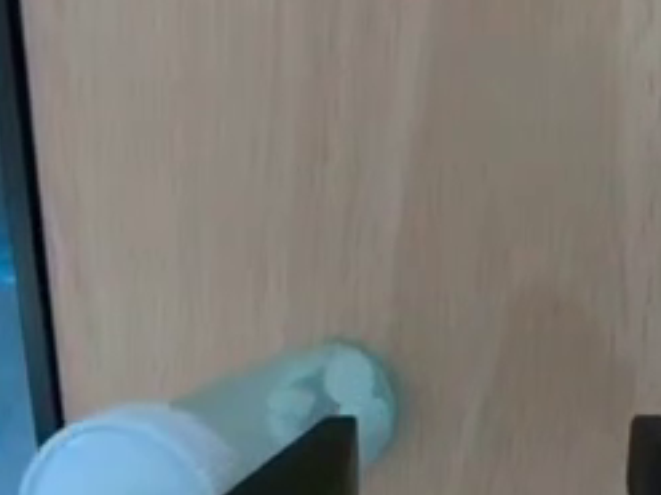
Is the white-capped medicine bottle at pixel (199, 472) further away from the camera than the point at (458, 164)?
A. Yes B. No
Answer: B.
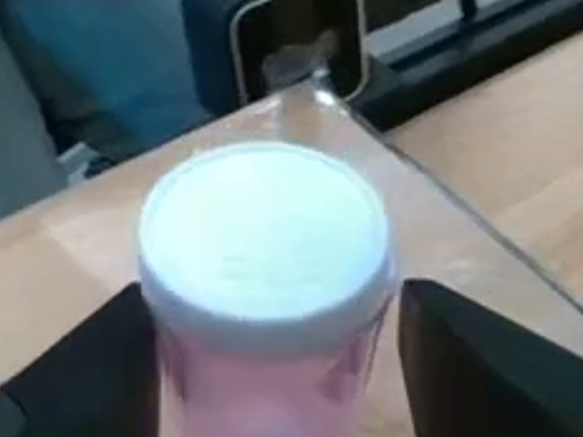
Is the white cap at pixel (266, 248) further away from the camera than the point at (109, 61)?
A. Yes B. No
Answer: B.
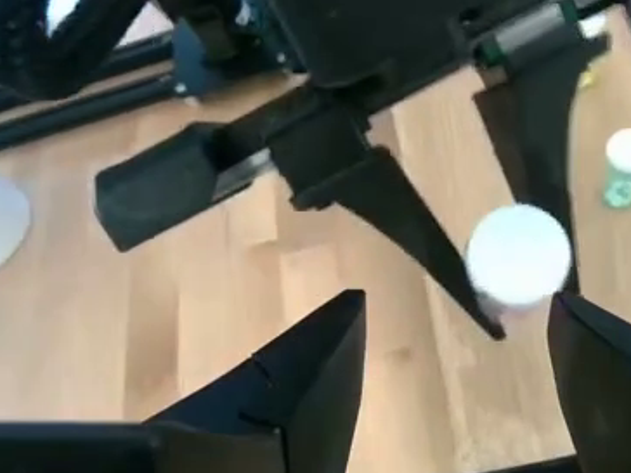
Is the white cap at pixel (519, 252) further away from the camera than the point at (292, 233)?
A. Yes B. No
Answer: B.
